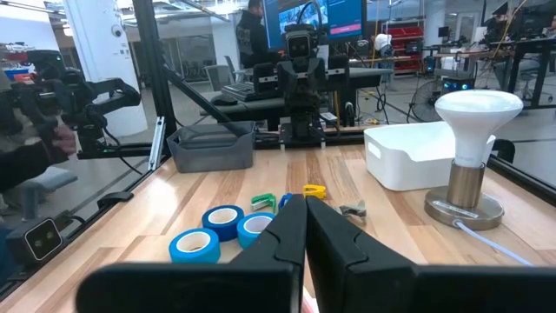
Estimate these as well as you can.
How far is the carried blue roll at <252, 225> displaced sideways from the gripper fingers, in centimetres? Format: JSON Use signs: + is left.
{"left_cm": 4.8}
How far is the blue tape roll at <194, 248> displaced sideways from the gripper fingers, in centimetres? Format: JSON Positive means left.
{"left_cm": 11.9}
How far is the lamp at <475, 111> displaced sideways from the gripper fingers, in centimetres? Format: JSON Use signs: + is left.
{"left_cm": -22.5}
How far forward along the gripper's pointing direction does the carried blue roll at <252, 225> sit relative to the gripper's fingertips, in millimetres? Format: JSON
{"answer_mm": 245}
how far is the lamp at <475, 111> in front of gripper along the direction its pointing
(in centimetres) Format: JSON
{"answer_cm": 23.8}
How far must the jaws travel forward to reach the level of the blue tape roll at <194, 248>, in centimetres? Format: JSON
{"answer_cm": 20.2}
